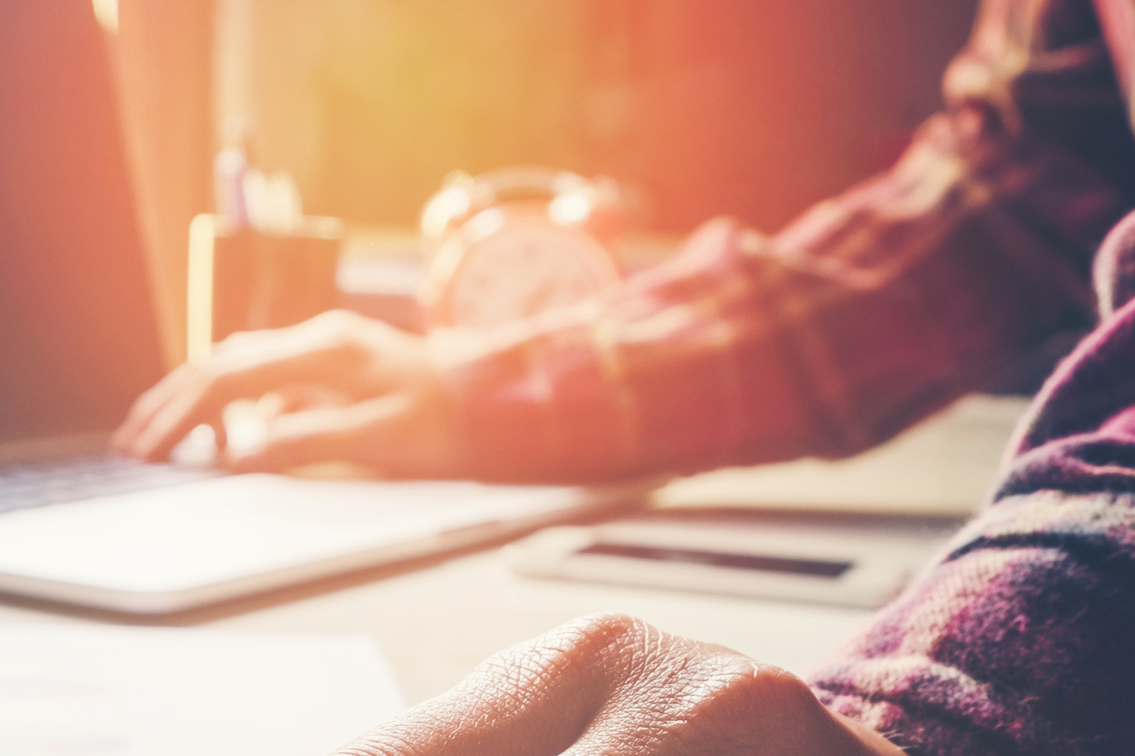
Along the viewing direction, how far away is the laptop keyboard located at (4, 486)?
72.3 cm
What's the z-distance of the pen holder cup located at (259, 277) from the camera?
101.8 cm
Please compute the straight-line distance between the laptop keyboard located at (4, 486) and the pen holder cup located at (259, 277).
33.4 cm
